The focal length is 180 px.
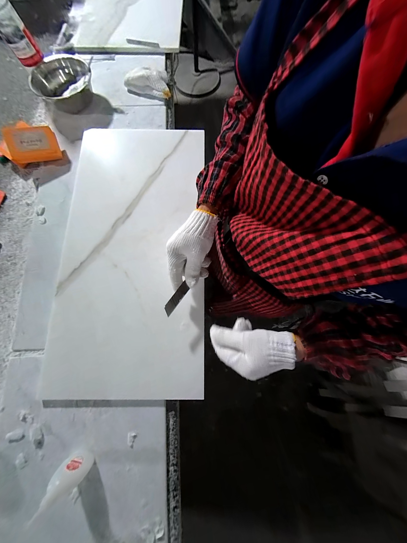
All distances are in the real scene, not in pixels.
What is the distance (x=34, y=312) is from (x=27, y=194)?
290 millimetres

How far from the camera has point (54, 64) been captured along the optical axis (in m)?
0.453

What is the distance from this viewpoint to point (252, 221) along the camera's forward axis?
26.2cm

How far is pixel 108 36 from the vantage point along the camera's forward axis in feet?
1.721

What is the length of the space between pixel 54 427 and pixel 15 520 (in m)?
0.130

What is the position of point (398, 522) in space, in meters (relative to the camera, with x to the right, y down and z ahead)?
(0.737, 0.950, 0.665)

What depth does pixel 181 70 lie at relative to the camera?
1.551m

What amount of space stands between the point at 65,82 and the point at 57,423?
80.6 centimetres

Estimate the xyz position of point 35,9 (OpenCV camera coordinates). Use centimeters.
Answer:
(-55.9, -87.2, 58.4)

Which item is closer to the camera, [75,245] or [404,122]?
[404,122]

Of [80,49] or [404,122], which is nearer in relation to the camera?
[404,122]

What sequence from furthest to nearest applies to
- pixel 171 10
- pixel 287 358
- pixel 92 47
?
pixel 171 10 > pixel 92 47 > pixel 287 358

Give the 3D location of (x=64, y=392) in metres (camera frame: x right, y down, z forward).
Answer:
(-0.247, 0.215, 0.311)

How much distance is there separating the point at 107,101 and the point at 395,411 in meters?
1.416

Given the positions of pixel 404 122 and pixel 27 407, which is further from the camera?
pixel 27 407

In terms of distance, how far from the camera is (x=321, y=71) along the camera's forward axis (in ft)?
0.440

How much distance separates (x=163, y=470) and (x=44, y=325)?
344 mm

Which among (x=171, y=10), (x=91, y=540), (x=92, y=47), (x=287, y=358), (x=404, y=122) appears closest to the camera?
(x=404, y=122)

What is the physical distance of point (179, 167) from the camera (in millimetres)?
425

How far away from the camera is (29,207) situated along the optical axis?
420mm

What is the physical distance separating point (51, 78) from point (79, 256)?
501 millimetres

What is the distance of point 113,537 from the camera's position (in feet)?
0.909

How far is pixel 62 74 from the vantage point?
0.472 m
